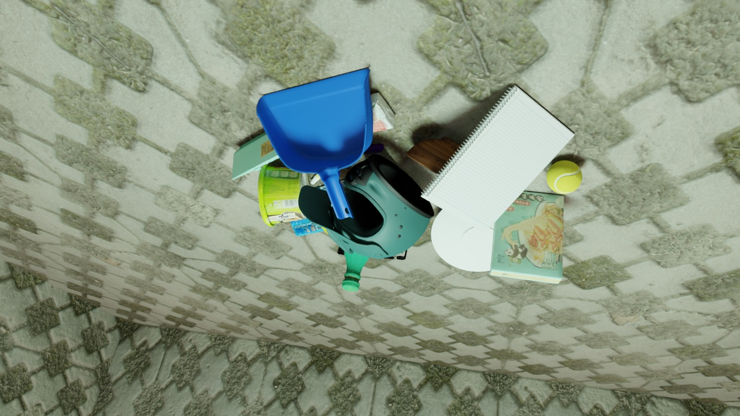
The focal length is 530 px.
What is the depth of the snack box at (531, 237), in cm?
113.8
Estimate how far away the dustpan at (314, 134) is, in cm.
98.3
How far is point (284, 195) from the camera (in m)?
1.183
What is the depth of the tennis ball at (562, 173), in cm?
103.2
